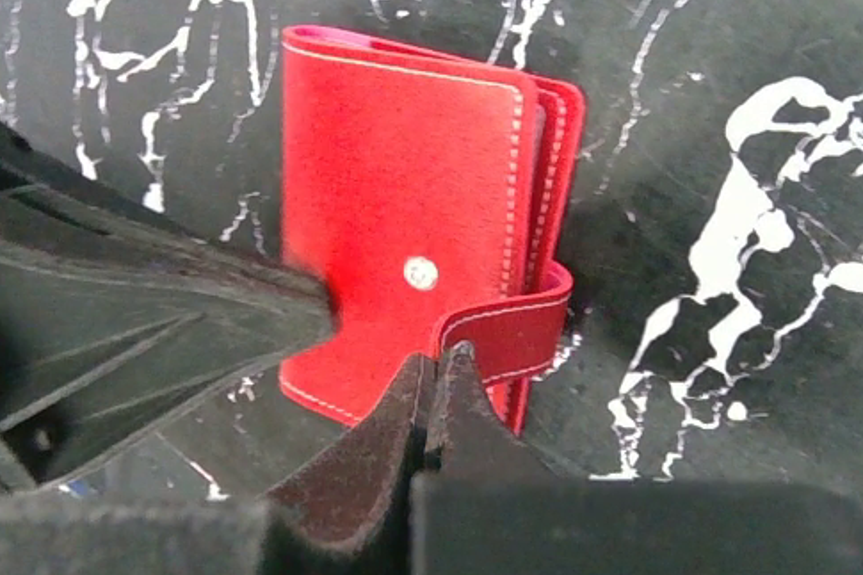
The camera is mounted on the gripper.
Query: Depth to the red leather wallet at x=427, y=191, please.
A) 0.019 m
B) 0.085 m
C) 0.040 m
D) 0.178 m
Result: D
